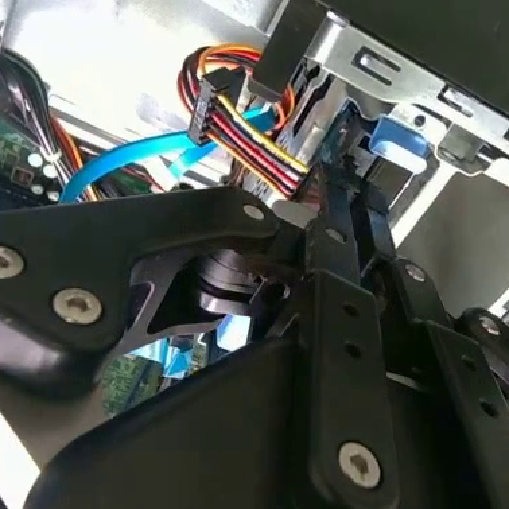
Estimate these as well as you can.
Teleop here, how wide is the blue plastic latch seen at x=395, y=142 so I can set the jaws in cm? -> 1.0
How long is the blue plastic latch seen at x=395, y=142, measured along its longest visible side in cm? -> 1.6
